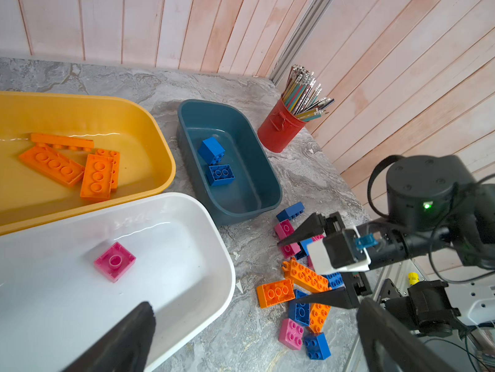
Measured at the fingertips, my distance to the pink brick at 290,332 is 298 mm.
The Euclidean distance from the gripper fingertips to the yellow container at 12,199 is 329 mm.
Depth-wise, along the approach, the blue brick at 210,151 lies in front of the fingers by 341 mm.
The forward offset of the white container at 43,304 from the gripper's fingertips along the tool axis is 89 mm.
Measured from the fingertips, the small orange brick at 276,292 is 285 mm away.
